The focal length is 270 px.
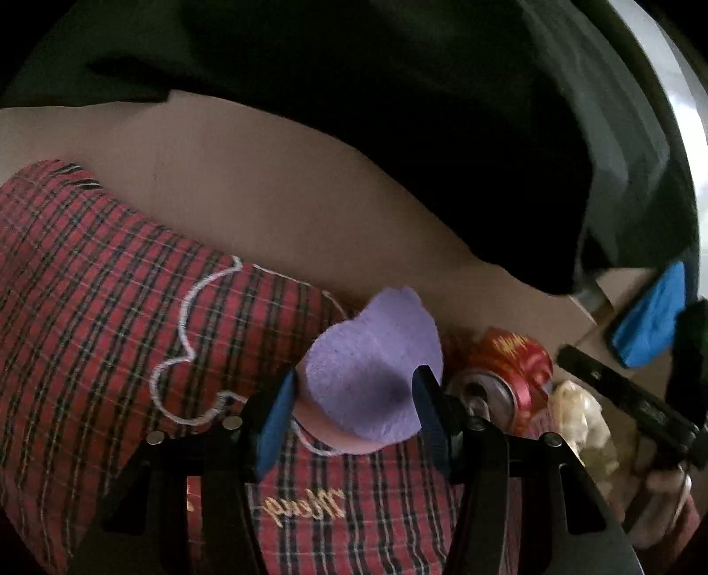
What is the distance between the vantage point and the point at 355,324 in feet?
0.45

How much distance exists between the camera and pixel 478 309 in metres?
0.21

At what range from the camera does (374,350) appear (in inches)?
5.15

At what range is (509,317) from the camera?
0.21m

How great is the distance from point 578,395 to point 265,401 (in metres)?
0.41

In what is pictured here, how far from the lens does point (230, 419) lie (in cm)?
7.6

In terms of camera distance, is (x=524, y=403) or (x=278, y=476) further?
(x=524, y=403)

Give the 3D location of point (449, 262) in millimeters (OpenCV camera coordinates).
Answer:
(64, -25, 176)

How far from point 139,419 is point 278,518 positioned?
7.5 centimetres

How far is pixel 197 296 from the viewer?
138mm

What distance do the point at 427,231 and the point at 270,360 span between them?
0.12m

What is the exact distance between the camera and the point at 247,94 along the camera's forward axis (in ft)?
0.33

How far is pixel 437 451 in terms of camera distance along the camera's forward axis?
75 millimetres

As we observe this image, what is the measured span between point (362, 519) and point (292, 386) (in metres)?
0.08

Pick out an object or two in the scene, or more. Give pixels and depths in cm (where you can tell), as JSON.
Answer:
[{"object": "red plaid cloth", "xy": [110, 274]}, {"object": "purple face mask", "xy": [371, 376], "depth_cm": 12.1}]

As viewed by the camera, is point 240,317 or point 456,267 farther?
point 456,267

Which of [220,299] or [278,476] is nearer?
[278,476]

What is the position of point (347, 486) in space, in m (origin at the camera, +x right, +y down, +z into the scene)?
(-0.004, 0.092, 0.110)
